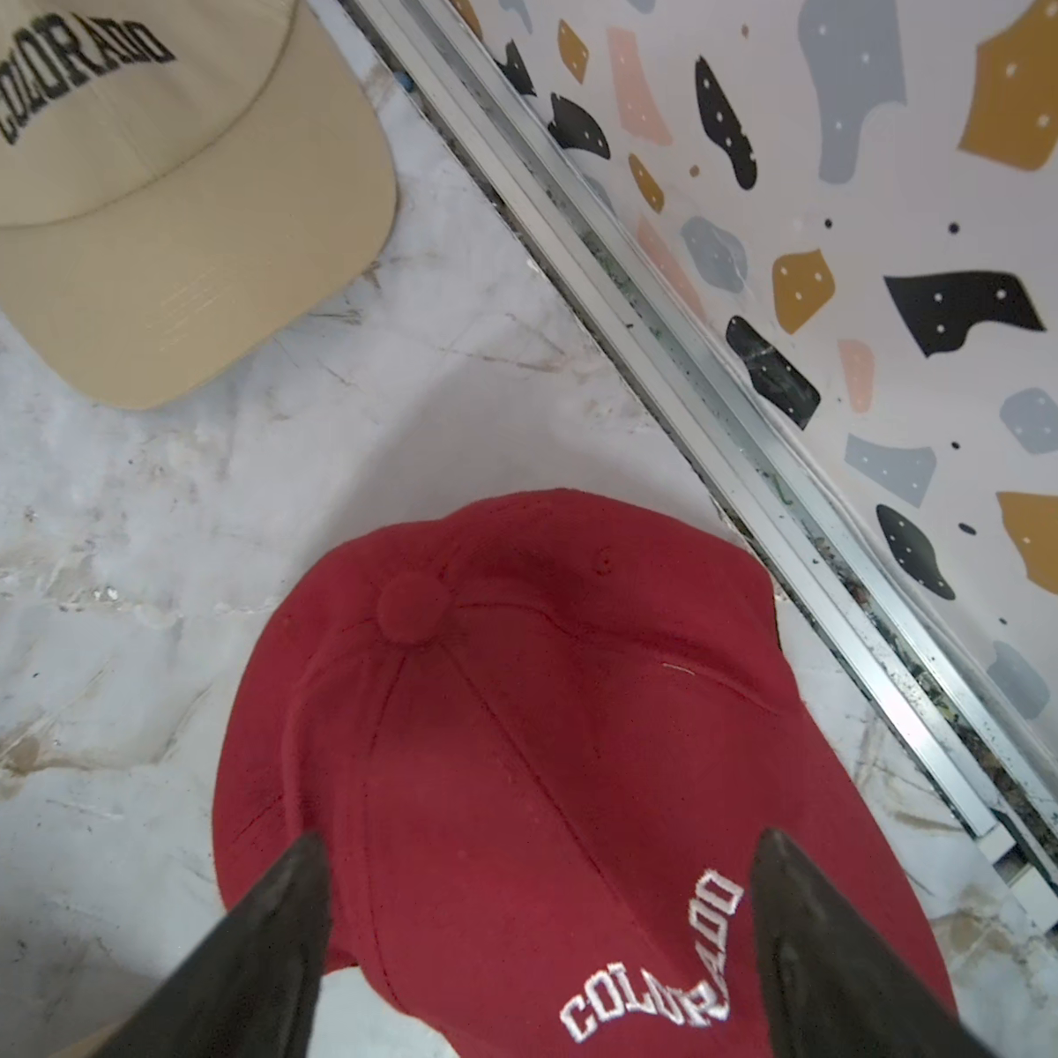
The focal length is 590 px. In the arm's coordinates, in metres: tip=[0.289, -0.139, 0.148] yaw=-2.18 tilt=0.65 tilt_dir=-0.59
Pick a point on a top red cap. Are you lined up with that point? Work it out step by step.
Top red cap: pixel (522, 711)
Spot straight below the gripper: (547, 797)
Gap right in the image ≈ -0.006 m
Gap up in the image ≈ 0.018 m
Image right, in the arm's axes = (cos(yaw), sin(yaw)) = (cos(-2.18), sin(-2.18)) = (-0.572, -0.820)
Image up, in the arm's axes = (-sin(yaw), cos(yaw)) = (0.820, -0.572)
Move = gap right × image right + gap up × image up = -0.006 × (-0.572, -0.820) + 0.018 × (0.820, -0.572) = (0.018, -0.005) m
Goal = tip + move = (0.289, -0.139) + (0.018, -0.005) = (0.307, -0.144) m
Distance to move = √(0.018² + (-0.005)²) = 0.019 m
Lined up (within 0.02 m)? 0.019 < 0.02, so yes
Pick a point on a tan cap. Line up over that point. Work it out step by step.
Tan cap: pixel (139, 156)
Spot straight below the gripper: (547, 797)
Gap right in the image ≈ -0.155 m
Gap up in the image ≈ 0.200 m
Image right, in the arm's axes = (cos(yaw), sin(yaw)) = (cos(-2.18), sin(-2.18)) = (-0.572, -0.820)
Image up, in the arm's axes = (-sin(yaw), cos(yaw)) = (0.820, -0.572)
Move = gap right × image right + gap up × image up = -0.155 × (-0.572, -0.820) + 0.200 × (0.820, -0.572) = (0.253, 0.013) m
Goal = tip + move = (0.289, -0.139) + (0.253, 0.013) = (0.542, -0.126) m
Distance to move = √(0.253² + 0.013²) = 0.253 m
Lined up before the move (within 0.02 m)? 0.253 ≥ 0.02, so no
